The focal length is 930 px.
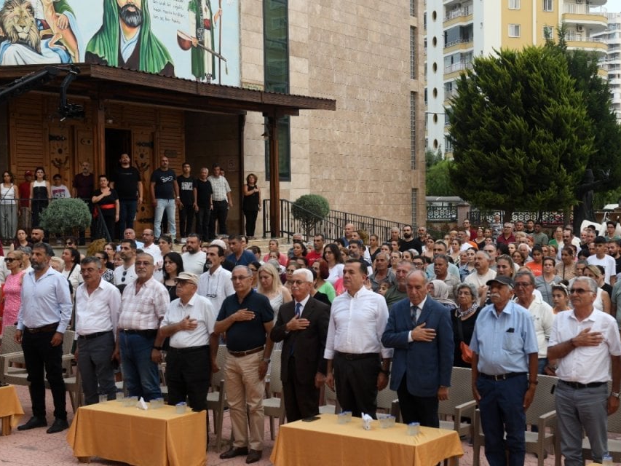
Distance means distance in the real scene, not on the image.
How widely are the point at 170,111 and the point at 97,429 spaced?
639 inches

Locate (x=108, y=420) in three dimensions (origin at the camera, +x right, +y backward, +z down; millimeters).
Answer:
(-1820, -8485, 1695)

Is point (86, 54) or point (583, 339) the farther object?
point (86, 54)

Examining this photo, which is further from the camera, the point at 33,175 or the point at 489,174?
the point at 489,174

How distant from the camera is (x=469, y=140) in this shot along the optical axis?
3440 cm

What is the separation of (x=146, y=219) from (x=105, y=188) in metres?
5.37

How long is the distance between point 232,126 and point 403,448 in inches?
719

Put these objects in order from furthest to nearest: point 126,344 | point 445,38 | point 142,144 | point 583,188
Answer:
point 445,38 → point 583,188 → point 142,144 → point 126,344

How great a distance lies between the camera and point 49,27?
1873 cm

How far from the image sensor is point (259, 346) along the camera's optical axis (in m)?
8.71

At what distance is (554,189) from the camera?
3240 centimetres

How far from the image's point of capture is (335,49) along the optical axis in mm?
28300

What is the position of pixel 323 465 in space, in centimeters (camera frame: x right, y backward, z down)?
(10, -718, 180)

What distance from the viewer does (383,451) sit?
6.83m

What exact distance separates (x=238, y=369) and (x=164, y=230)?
12.3 m

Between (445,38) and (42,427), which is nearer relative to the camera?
(42,427)

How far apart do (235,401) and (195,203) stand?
11.9 metres

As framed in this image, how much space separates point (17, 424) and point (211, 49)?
14088 millimetres

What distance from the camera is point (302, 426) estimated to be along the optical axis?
7.42m

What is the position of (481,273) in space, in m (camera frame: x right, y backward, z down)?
(2.07, -11.11, 0.49)

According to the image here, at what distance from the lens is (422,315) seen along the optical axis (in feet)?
25.0

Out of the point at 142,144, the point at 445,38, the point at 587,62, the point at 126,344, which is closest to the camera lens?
the point at 126,344

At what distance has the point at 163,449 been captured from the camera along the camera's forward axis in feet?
26.4
